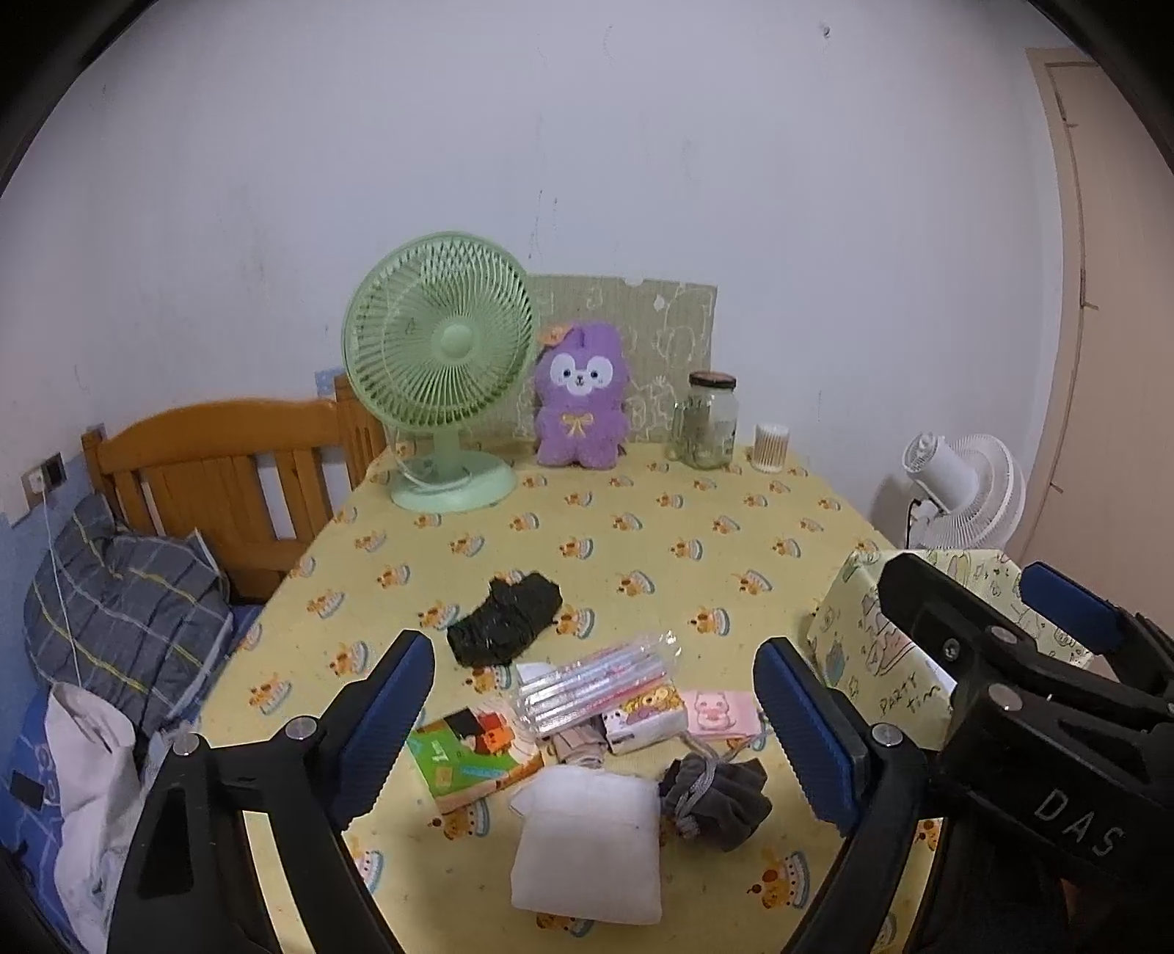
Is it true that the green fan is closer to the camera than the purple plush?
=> yes
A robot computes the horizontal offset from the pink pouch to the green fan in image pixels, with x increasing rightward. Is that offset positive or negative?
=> negative
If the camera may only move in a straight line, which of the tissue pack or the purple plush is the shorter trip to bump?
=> the tissue pack
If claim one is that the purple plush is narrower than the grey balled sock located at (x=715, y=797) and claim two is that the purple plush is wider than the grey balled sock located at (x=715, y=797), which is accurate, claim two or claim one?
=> claim two
